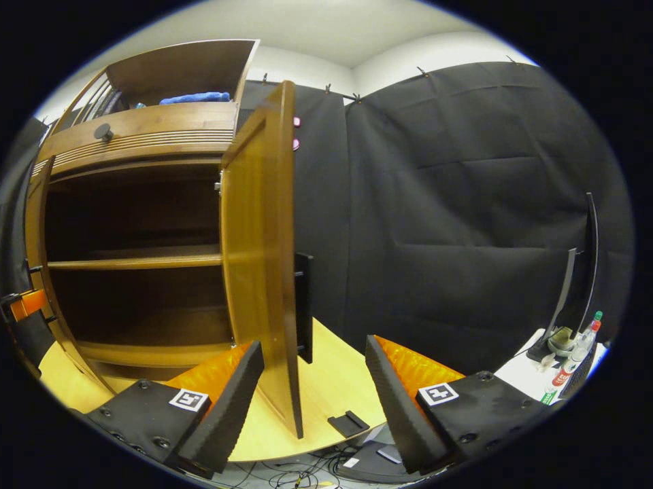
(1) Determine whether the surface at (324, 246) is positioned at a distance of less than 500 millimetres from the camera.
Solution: No.
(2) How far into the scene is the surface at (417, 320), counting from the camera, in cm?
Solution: 93 centimetres.
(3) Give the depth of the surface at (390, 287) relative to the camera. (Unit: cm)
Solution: 106 centimetres.
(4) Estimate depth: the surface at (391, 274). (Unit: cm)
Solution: 105 centimetres.
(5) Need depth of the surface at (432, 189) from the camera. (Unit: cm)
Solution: 86 centimetres.
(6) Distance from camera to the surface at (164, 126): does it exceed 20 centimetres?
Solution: Yes.
